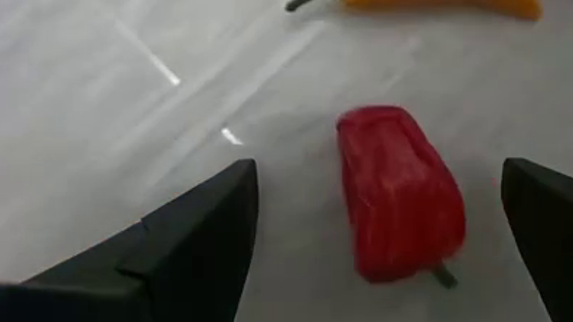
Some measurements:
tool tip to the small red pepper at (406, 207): 1.9 cm
